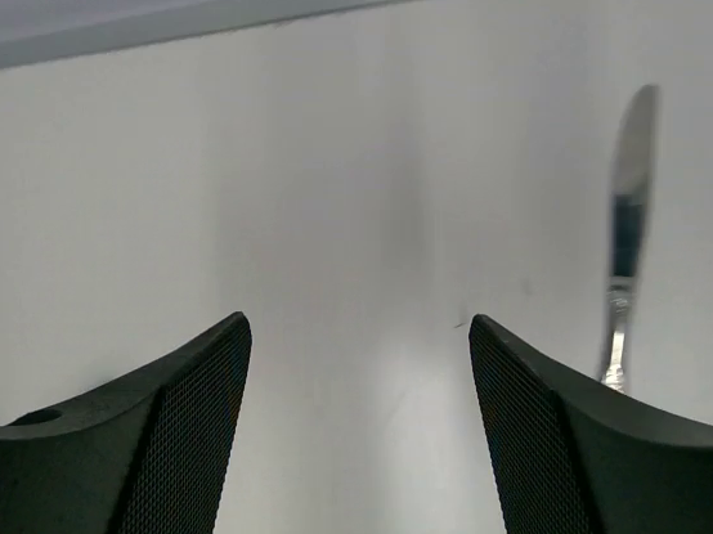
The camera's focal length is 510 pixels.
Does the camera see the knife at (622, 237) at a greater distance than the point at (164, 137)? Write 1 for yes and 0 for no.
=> 0
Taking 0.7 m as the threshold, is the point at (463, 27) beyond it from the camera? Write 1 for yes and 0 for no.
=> 0
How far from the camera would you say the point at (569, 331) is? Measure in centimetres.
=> 29.1
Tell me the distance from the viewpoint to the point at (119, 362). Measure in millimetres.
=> 362
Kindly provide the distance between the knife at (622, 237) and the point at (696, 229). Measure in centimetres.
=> 4.1
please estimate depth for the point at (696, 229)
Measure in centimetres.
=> 28.0
